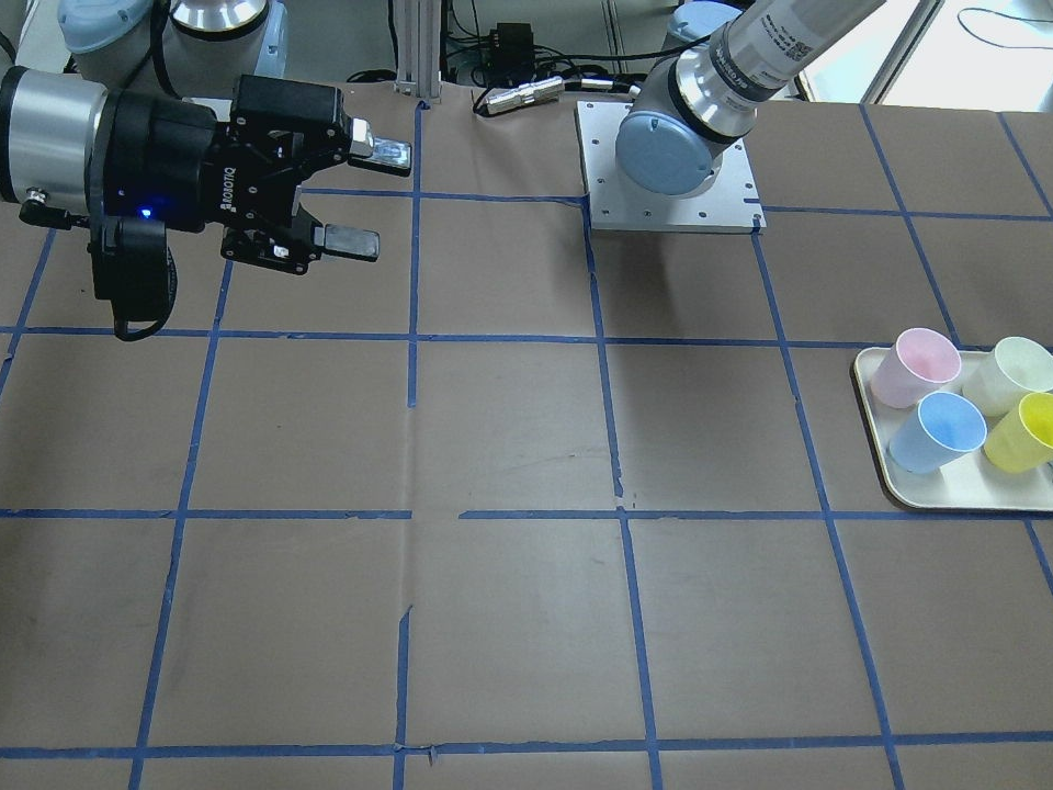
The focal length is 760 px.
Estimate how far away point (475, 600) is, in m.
0.806
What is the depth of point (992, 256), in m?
1.089
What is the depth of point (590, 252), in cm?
104.9
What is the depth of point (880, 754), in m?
0.748
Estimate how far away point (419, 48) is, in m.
1.126
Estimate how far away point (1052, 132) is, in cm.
122.5
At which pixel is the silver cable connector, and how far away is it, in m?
(552, 88), 1.200 m
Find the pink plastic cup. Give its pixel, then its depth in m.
(917, 361), 0.937 m
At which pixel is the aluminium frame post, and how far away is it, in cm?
(417, 22), 109.2 cm
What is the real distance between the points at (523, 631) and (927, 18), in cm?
176.9
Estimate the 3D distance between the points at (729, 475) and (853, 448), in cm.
15.9
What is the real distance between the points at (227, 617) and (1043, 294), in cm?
112.6
